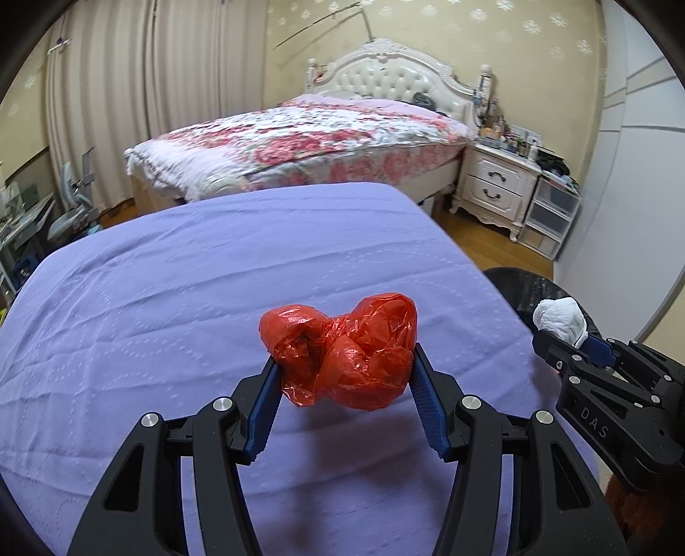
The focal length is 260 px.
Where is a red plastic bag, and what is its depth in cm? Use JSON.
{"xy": [355, 358], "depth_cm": 9.2}
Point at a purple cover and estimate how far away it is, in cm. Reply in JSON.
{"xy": [141, 317], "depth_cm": 19.0}
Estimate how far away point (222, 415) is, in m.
0.07
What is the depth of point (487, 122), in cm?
150.1
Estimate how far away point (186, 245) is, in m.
0.28
